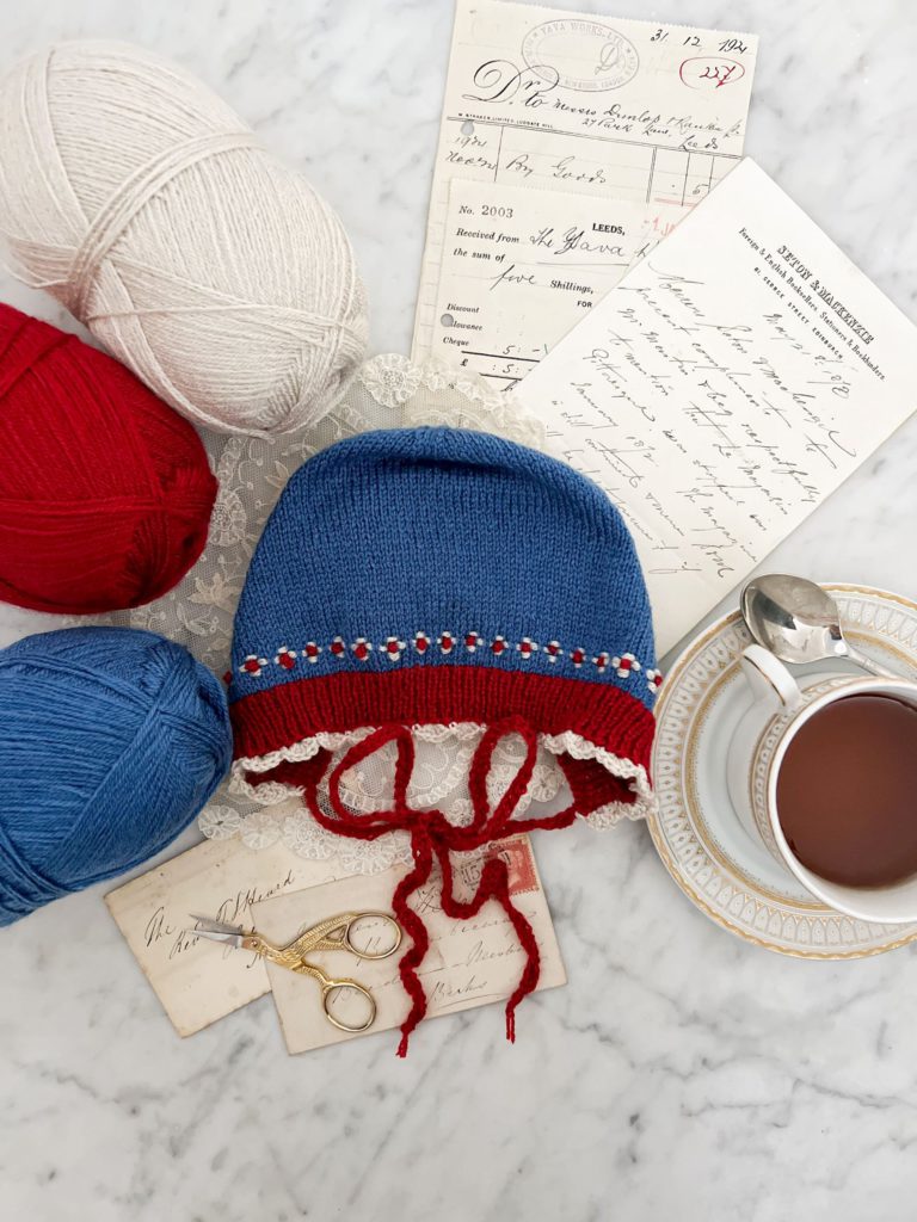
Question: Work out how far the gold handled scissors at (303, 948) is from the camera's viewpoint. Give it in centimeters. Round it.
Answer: Around 53 centimeters.

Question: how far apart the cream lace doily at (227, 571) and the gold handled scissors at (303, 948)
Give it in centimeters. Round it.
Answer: My estimate is 16 centimeters.

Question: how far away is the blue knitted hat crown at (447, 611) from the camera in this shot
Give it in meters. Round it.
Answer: I'd say 0.52 meters.

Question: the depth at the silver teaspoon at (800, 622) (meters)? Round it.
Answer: I'd say 0.50 meters.

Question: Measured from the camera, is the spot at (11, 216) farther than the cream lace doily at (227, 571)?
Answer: nope

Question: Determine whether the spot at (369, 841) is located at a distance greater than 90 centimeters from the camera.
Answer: nope

